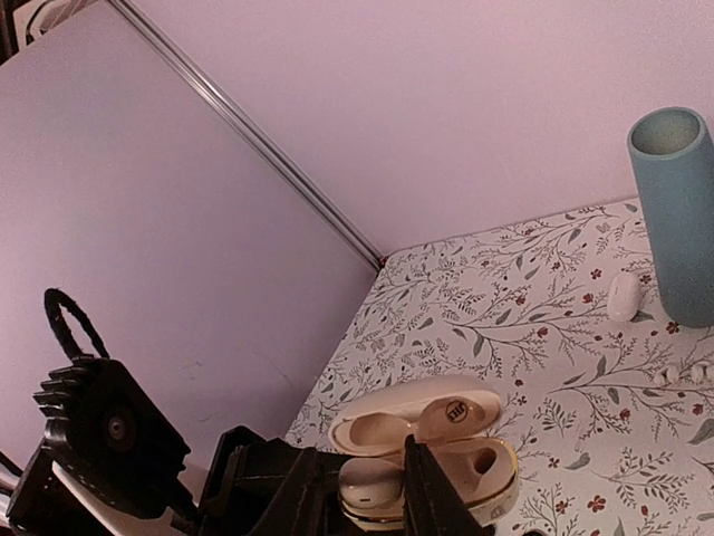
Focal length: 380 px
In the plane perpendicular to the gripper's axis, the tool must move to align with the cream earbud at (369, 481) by 0.2 cm to the right and 0.7 cm down.
